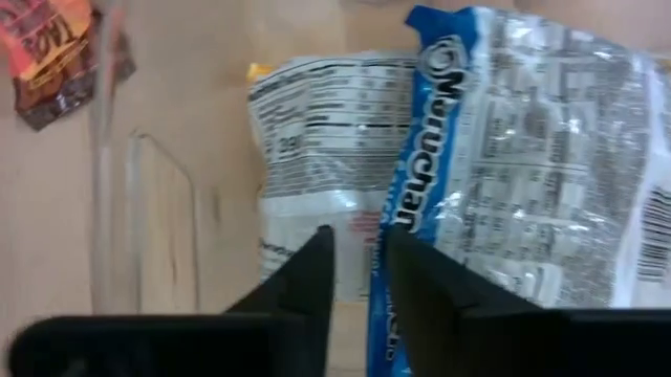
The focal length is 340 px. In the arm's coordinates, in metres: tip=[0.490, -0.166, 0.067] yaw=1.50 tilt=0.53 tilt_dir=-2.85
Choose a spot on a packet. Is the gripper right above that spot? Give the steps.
Packet: pixel (49, 27)
Spot straight below the gripper: (369, 243)
Error right in the picture ~ -0.201 m
Error up in the picture ~ 0.129 m
Picture right, in the arm's axes = (cos(yaw), sin(yaw)) = (cos(1.50), sin(1.50)) = (0.071, 0.997)
Picture up, in the arm's axes = (-sin(yaw), cos(yaw)) = (-0.997, 0.071)
Move = error right * picture right + error up * picture up = -0.201 * (0.071, 0.997) + 0.129 * (-0.997, 0.071) = (-0.143, -0.191) m
New position = tip + move = (0.490, -0.166) + (-0.143, -0.191) = (0.347, -0.357) m
Distance to move = sqrt((-0.143)**2 + (-0.191)**2) = 0.239 m
Lined up (within 0.02 m)? 0.239 >= 0.02, so no
